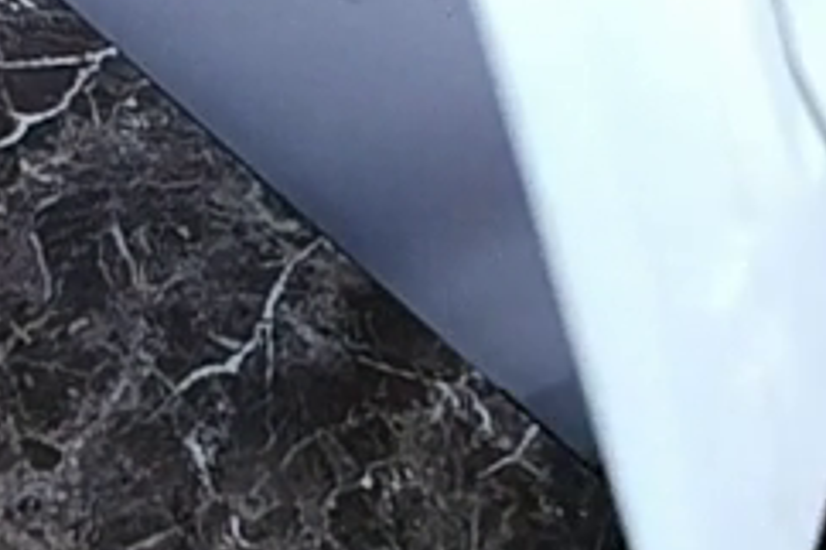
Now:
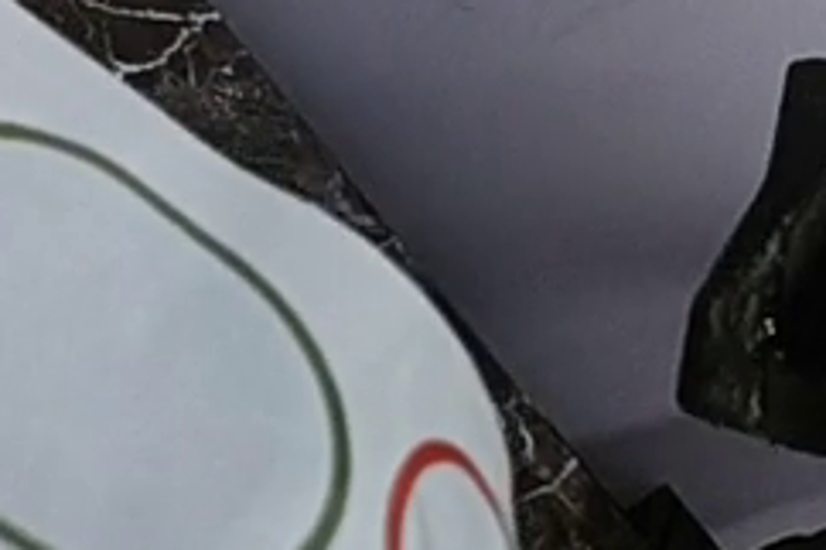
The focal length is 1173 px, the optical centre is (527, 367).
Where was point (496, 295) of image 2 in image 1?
[435, 276]
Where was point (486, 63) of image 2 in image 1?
[385, 50]
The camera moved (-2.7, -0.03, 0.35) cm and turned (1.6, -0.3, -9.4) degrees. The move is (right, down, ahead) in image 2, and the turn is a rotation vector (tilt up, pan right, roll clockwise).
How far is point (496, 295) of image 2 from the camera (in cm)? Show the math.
Match in image 1: (435, 276)
Lens distortion: small
Corrected for the turn = (435, 276) rotated by (-1.6, 0.3, 9.4) degrees = (455, 296)
Disparity in x = 455 - 496 = -41 px
Pixels from centre = 455 - 527 = -72 px
Depth = (focal length × move right - pixels from centre × move ahead) / disparity = (1173 × (-2.7) - (-72) × 0.35) / (-41) = (-3167.1 - (-25.2)) / (-41) = -3141.9 / (-41) = 76.6 cm
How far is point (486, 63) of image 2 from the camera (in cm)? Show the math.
Match in image 1: (385, 50)
Lens distortion: too large to triangulate
Depth ≈ 71.0 cm
